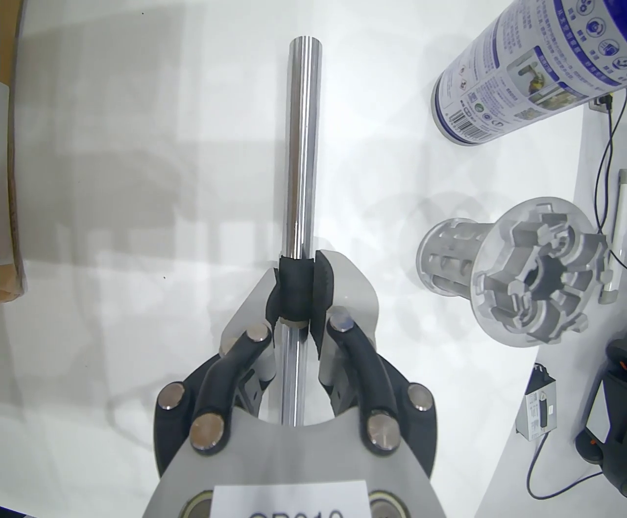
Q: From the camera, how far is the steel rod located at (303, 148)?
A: 12.6 centimetres.
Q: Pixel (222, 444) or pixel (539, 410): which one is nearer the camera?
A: Pixel (222, 444).
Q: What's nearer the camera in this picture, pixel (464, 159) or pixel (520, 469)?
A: Pixel (464, 159).
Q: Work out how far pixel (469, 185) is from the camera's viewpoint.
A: 13.9 centimetres.
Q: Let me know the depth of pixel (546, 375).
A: 76.6 centimetres.
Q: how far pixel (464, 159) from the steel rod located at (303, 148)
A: 9.9 centimetres.
